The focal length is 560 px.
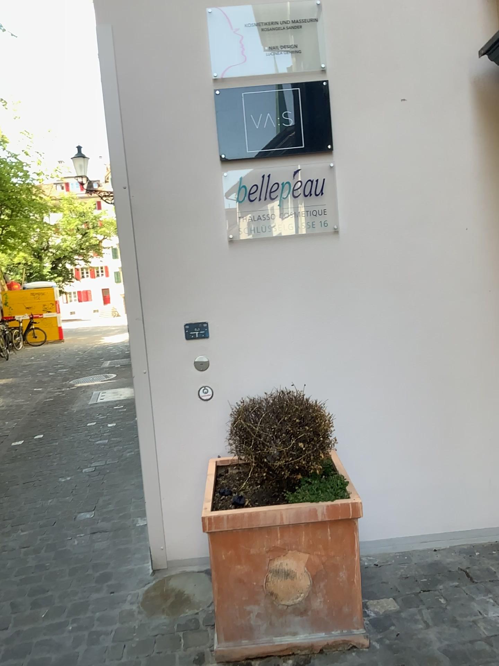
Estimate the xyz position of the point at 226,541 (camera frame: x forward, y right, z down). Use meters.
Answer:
(1.94, -0.09, 0.73)

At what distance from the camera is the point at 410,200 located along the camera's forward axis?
251 cm

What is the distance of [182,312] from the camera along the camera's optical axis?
2527mm

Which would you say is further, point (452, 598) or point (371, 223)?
point (371, 223)

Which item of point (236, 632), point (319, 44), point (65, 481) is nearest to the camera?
point (236, 632)

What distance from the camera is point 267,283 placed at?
8.28 feet

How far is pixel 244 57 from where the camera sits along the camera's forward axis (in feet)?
8.02

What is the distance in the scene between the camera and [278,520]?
1928mm

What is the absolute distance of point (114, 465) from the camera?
418 centimetres

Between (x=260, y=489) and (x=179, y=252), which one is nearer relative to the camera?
(x=260, y=489)

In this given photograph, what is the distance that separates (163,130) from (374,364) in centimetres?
142

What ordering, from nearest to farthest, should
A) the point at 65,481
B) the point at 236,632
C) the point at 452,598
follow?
the point at 236,632, the point at 452,598, the point at 65,481

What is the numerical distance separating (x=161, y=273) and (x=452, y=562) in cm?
183

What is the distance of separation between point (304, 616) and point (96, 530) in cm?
154

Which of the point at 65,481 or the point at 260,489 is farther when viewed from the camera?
the point at 65,481

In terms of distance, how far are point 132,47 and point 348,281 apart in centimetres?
141

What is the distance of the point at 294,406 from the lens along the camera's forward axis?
2.07 meters

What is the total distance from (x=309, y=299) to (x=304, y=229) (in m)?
0.32

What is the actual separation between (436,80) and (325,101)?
20.0 inches

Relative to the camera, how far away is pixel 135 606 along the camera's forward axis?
2.35m

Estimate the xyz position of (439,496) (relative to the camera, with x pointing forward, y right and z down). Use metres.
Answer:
(2.61, 0.89, 0.78)

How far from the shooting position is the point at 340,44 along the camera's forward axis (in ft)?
8.05

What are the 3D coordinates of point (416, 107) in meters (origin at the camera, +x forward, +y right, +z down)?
(2.48, 0.74, -1.00)
